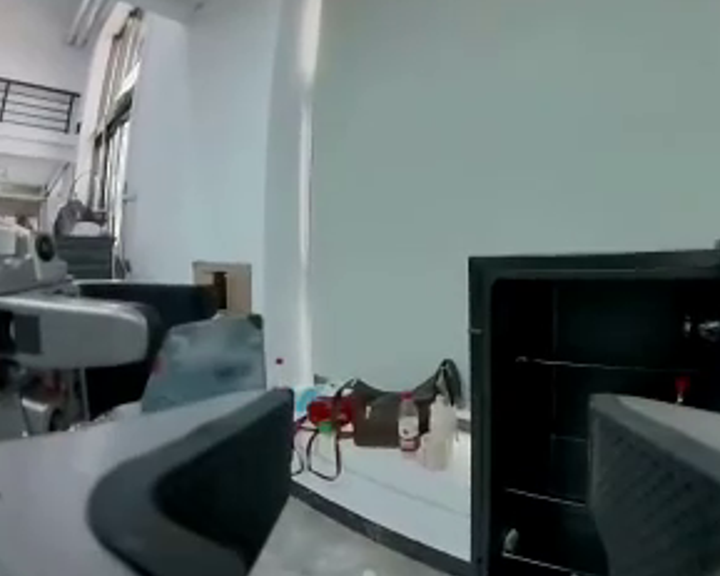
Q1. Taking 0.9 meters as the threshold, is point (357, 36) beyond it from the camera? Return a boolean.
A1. true

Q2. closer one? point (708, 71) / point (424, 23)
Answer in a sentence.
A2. The nearer to the camera, of point (708, 71) and point (424, 23), is point (708, 71).

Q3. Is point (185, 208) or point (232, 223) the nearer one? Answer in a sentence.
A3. Comparing point (185, 208) with point (232, 223), the nearer to the camera is point (232, 223).

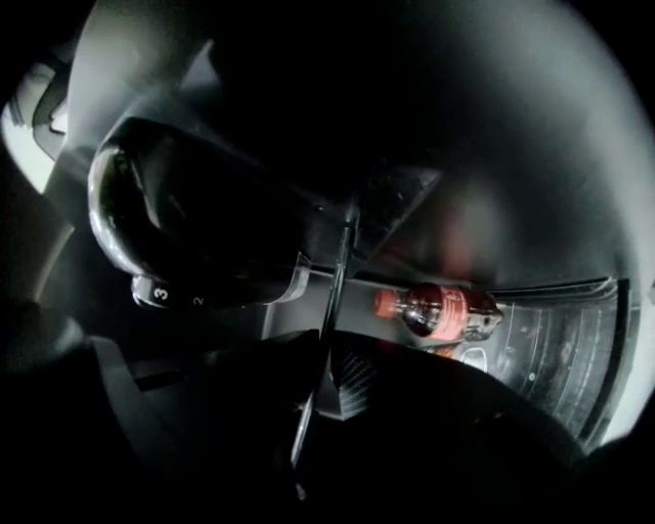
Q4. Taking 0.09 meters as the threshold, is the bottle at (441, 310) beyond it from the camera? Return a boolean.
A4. true

